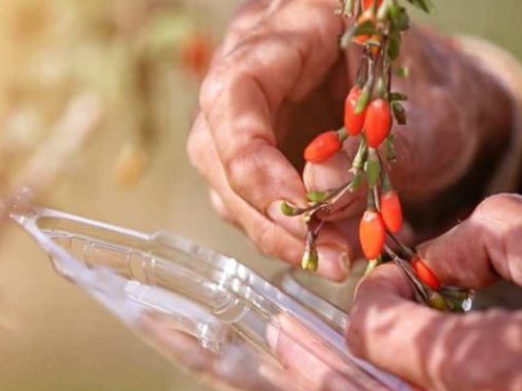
Work out how long the red goji berry @ 349,112 is.
~1.5 centimetres

i need the depth for the red goji berry @ 349,112
~49.1 centimetres

Give me the depth of the clear plastic container.
~50.7 centimetres

Determine whether the red goji berry @ 349,112 is wider than 2 centimetres. (yes/no)
No

